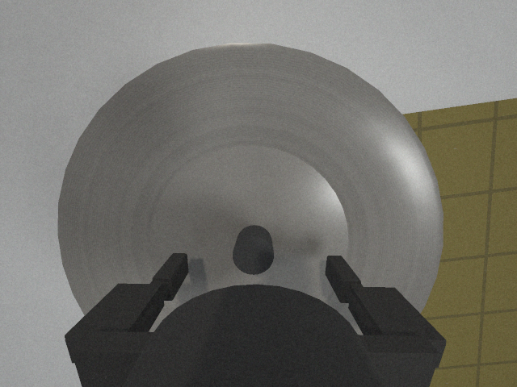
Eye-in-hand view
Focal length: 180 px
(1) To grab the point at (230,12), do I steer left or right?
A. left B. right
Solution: A
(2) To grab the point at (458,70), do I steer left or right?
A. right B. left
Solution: A
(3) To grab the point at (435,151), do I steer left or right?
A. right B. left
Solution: A
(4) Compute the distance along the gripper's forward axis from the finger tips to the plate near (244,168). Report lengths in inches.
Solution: 0.9 in
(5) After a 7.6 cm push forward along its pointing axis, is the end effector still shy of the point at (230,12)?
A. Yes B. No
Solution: B
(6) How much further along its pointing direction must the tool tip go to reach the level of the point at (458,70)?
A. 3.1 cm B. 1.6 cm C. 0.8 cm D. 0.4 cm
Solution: A
